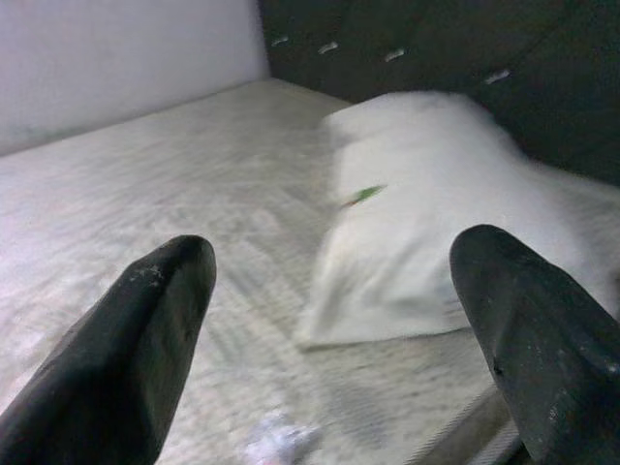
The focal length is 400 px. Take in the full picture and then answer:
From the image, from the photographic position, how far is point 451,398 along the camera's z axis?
440mm

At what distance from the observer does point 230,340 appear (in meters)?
0.530

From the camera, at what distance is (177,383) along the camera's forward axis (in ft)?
0.262

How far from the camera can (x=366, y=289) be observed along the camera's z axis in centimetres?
49.7

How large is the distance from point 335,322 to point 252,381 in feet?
0.407

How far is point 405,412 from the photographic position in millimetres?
431

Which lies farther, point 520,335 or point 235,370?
point 235,370

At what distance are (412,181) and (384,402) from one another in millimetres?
285

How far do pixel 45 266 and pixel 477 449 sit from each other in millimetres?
735

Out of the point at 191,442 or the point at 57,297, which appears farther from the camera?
the point at 57,297

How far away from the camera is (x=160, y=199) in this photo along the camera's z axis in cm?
85.3

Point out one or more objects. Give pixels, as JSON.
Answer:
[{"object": "small crumpled clear scrap", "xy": [276, 441]}]

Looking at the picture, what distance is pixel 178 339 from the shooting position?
0.079m

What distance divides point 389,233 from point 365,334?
0.434ft

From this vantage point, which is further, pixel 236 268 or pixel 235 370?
pixel 236 268

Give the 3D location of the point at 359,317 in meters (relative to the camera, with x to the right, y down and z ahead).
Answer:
(0.061, 0.105, 0.503)

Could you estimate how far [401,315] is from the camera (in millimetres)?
500

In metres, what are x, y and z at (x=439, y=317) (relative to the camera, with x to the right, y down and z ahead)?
(0.160, 0.104, 0.495)
